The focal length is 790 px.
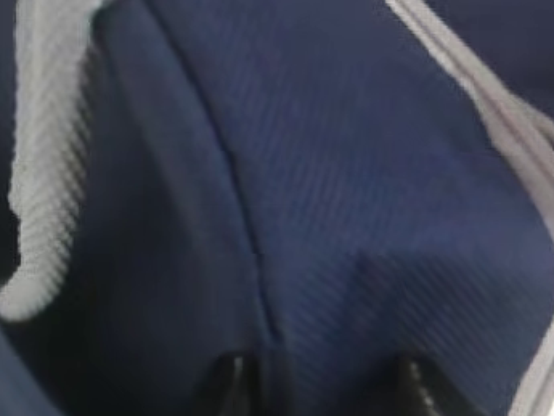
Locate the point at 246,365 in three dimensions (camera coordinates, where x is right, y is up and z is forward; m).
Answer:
(-0.004, -0.022, 0.108)

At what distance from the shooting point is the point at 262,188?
0.107 meters

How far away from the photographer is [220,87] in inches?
4.36

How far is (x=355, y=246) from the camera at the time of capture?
0.354 feet

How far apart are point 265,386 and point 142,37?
52 millimetres

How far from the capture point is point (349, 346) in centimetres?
10.7

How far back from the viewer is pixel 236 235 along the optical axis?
0.351 ft

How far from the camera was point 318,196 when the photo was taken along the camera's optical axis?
0.109 meters

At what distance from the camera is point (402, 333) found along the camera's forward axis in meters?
0.111

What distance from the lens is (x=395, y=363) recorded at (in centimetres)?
11.0

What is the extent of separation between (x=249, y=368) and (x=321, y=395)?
0.034ft

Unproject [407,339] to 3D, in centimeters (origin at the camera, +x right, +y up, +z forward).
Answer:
(1.8, -1.9, 11.2)

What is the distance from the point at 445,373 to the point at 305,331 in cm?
2.7

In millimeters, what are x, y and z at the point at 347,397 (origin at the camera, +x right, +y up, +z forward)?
(10, -26, 108)

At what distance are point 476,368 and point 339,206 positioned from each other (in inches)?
1.36

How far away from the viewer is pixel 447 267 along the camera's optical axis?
11.2 cm

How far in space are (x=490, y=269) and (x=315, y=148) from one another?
3.1 centimetres
